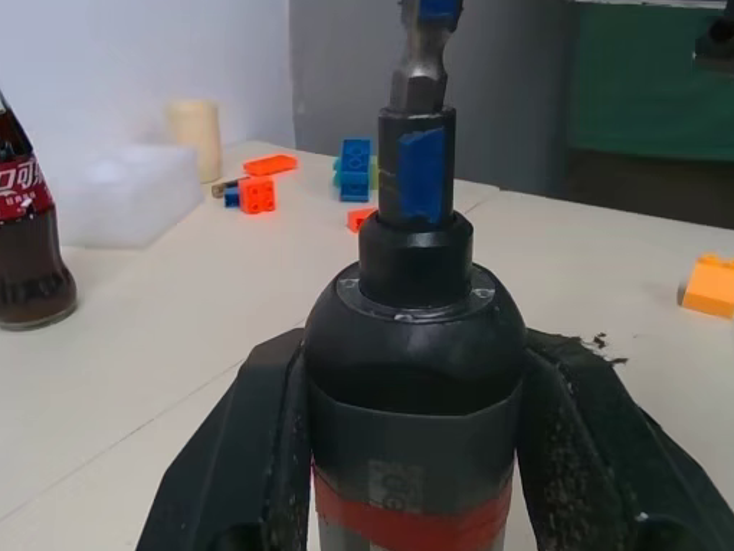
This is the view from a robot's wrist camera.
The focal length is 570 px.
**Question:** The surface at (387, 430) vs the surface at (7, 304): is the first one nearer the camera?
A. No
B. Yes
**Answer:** B

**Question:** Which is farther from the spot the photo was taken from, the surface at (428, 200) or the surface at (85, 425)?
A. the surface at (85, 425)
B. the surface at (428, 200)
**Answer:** A

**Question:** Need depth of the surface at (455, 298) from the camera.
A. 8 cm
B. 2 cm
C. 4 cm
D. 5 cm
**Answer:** A

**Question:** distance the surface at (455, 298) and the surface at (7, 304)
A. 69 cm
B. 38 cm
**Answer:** B

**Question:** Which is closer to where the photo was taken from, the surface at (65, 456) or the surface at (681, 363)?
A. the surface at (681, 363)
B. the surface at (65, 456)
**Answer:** B

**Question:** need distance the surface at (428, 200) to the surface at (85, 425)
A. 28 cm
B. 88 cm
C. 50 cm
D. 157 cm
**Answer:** A

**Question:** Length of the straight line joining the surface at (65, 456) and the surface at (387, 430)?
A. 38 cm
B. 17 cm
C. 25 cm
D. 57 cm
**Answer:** C

